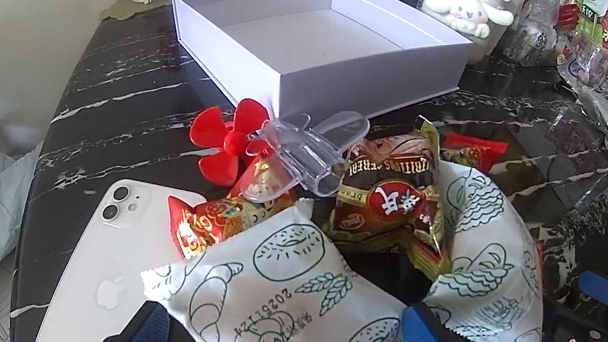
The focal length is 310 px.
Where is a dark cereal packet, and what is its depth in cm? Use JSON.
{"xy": [387, 203], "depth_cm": 13.4}
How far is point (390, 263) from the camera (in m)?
0.165
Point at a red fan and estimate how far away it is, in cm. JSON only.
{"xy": [209, 132], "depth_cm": 17.2}
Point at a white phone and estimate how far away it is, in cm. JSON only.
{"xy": [125, 240], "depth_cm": 15.6}
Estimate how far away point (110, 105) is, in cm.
23.7
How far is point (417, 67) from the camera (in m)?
0.215
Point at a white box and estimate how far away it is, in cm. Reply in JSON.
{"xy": [285, 34], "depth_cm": 31.1}
